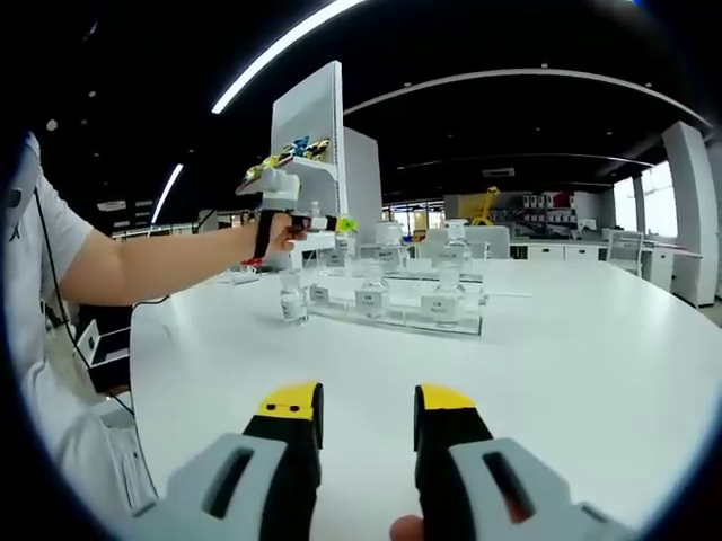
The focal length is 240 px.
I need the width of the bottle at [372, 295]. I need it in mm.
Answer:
47 mm.
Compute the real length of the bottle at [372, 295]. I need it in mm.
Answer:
90 mm.
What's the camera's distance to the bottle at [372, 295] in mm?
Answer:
371 mm.
